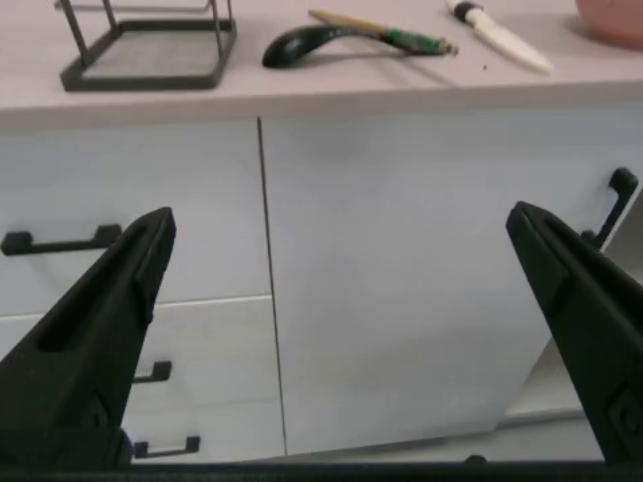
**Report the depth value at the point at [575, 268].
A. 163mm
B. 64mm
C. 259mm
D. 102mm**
D

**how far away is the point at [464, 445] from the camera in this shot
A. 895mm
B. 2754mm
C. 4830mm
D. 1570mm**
A

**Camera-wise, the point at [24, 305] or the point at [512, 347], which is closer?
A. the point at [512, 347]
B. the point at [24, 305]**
B

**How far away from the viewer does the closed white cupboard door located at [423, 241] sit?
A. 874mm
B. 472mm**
B

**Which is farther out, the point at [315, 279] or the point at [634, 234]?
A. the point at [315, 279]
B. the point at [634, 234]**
B

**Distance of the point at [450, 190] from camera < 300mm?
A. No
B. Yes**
A

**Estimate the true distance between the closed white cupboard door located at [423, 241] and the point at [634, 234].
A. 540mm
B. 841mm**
A

